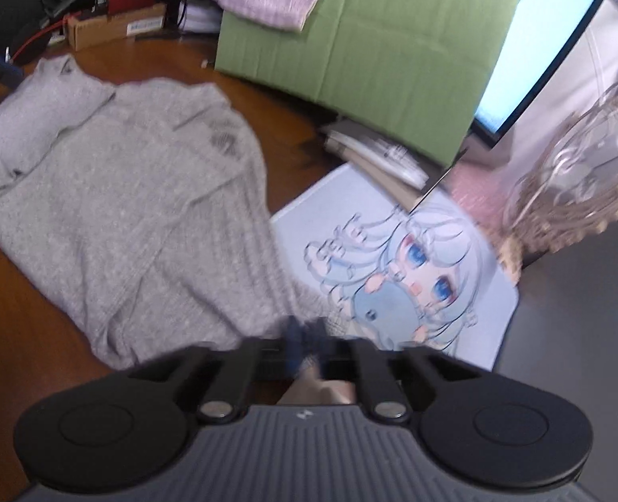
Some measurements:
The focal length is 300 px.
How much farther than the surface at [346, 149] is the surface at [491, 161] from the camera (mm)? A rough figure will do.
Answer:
That's about 88 millimetres.
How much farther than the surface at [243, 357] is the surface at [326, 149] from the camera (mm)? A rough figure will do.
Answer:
That's about 207 millimetres.
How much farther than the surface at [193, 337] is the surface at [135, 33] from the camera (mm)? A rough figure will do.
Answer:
That's about 181 millimetres.
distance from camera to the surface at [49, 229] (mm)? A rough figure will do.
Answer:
The camera is 140 millimetres from the surface at [49, 229].
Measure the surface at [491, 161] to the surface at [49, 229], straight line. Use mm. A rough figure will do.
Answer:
456 millimetres
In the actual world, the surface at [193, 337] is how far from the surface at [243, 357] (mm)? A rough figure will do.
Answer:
That's roughly 80 millimetres.
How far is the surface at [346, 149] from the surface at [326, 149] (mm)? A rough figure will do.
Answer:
Best guess: 56 millimetres.
